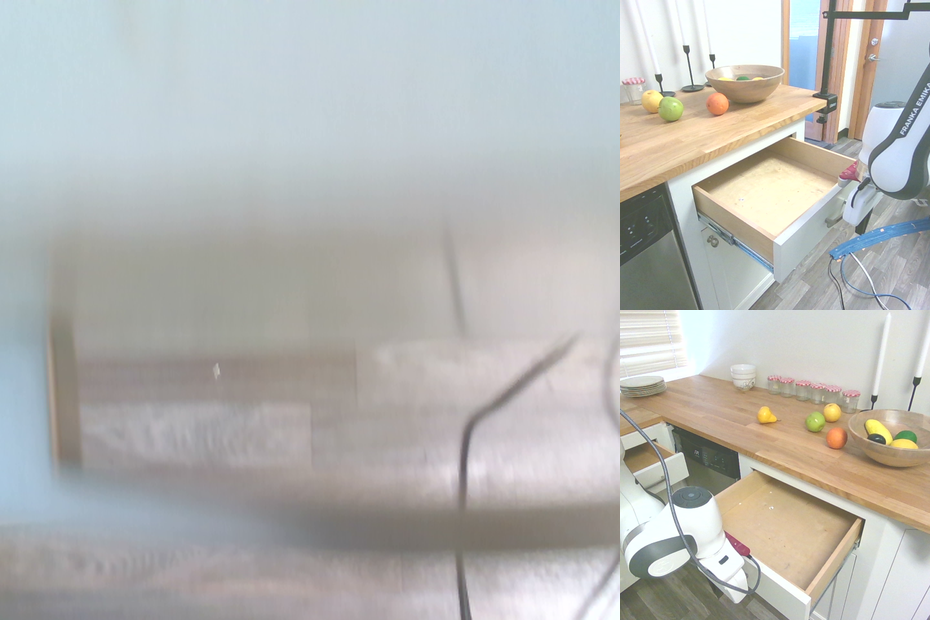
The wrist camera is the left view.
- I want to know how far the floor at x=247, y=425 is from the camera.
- Approximately 86.1 centimetres.
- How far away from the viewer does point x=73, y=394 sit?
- Looks like 85.6 centimetres.
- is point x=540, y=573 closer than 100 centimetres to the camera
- yes
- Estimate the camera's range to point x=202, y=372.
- Roughly 86.3 centimetres from the viewpoint.
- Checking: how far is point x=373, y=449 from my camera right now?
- Roughly 86.3 centimetres from the viewpoint.
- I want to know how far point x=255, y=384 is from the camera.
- Maybe 86.4 centimetres.
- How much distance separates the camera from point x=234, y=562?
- It's about 85.1 centimetres away.
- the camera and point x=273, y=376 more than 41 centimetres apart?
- yes
